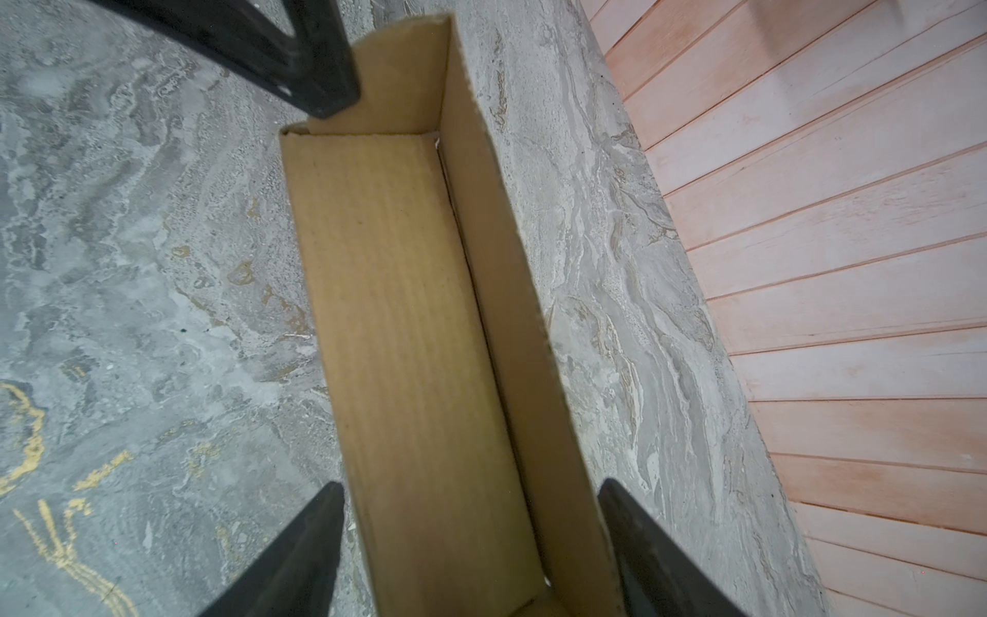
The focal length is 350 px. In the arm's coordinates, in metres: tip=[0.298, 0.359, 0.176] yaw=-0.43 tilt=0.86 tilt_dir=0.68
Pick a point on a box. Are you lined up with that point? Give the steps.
Box: pixel (481, 528)
Going straight down, the gripper lands at: (451, 492)
Gap right in the image ≈ 0.010 m
Gap up in the image ≈ -0.010 m
Image right, in the arm's axes = (cos(yaw), sin(yaw)) = (cos(-0.43), sin(-0.43)) = (0.909, -0.417)
Image up, in the arm's axes = (-sin(yaw), cos(yaw)) = (0.417, 0.909)
Move = gap right * image right + gap up * image up = 0.010 * (0.909, -0.417) + (-0.010) * (0.417, 0.909) = (0.005, -0.013) m
New position = tip + move = (0.298, 0.359) + (0.005, -0.013) = (0.303, 0.346) m
Length of the move = sqrt(0.005^2 + (-0.013)^2) = 0.014 m
Lined up (within 0.02 m)? 0.014 < 0.02, so yes
